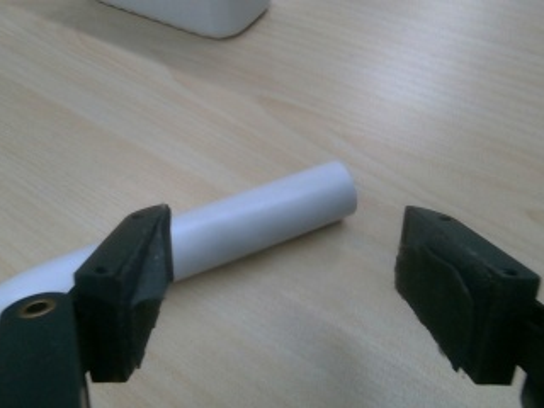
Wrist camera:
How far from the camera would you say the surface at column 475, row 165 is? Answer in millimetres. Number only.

192

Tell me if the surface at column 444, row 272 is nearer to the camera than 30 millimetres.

Nope

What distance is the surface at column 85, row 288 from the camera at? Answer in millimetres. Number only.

64

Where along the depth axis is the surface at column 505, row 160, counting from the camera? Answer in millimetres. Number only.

194

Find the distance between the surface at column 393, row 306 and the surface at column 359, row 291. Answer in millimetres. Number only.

14

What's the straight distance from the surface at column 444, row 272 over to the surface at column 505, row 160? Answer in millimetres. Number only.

144

